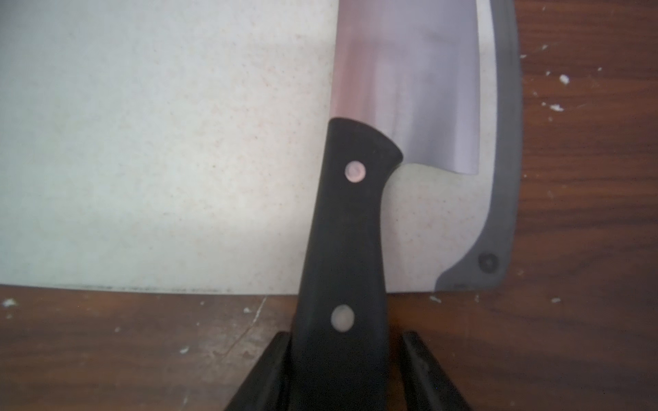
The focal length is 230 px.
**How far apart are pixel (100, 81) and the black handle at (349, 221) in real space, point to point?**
about 14.8 cm

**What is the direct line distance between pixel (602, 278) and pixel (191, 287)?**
about 18.7 cm

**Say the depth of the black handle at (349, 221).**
about 9.0 cm

